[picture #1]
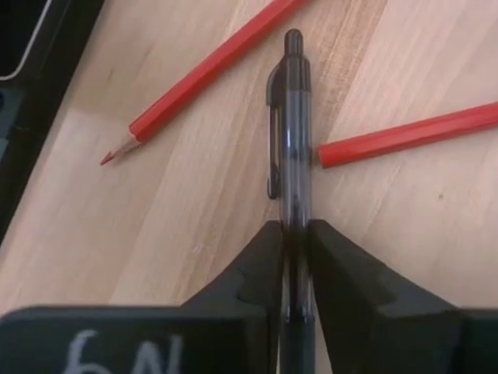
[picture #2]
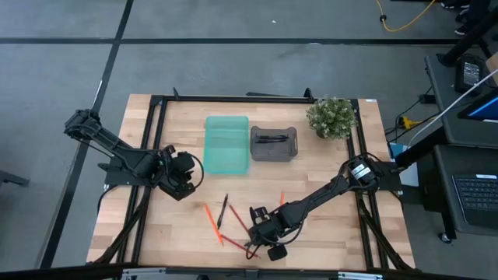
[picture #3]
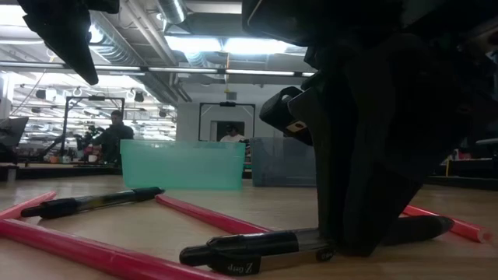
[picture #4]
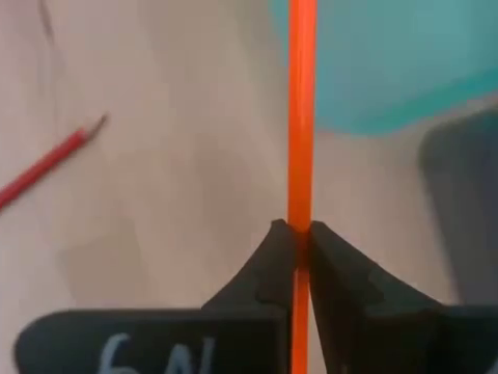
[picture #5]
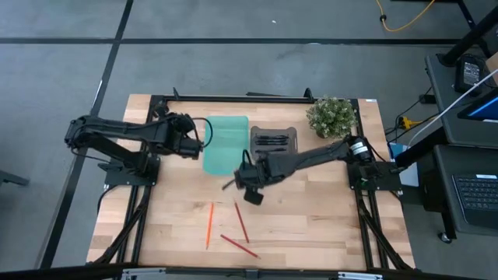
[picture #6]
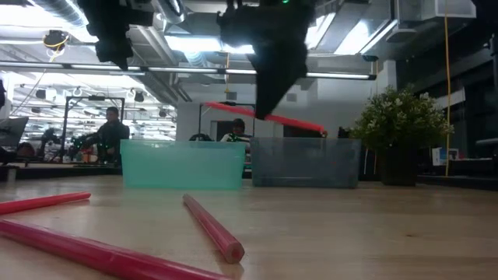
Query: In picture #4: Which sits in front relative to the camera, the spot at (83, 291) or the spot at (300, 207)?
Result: In the depth comparison of the spot at (83, 291) and the spot at (300, 207), the closer one is the spot at (300, 207).
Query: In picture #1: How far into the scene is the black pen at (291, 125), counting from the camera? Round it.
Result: The distance from the camera to the black pen at (291, 125) is 9 cm.
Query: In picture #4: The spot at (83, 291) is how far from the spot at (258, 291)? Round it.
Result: In the real scene, the spot at (258, 291) and the spot at (83, 291) are separated by 17 cm, point to point.
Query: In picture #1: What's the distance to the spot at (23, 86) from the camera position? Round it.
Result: The camera is separated from the spot at (23, 86) by 11 cm.
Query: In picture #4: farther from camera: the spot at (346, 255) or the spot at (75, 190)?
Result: Of the spot at (346, 255) and the spot at (75, 190), the more remote from the camera is the spot at (75, 190).
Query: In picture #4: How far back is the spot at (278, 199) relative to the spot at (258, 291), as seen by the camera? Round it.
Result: With the spot at (258, 291) set to zero depth, the spot at (278, 199) sits at 14 cm.
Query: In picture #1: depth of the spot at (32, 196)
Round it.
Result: The camera sees the spot at (32, 196) at a depth of 12 cm.
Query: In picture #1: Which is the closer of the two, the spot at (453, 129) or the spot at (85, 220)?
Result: Out of the spot at (453, 129) and the spot at (85, 220), closest to the camera is the spot at (453, 129).
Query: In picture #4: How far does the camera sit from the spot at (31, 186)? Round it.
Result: The camera sees the spot at (31, 186) at a depth of 20 cm.
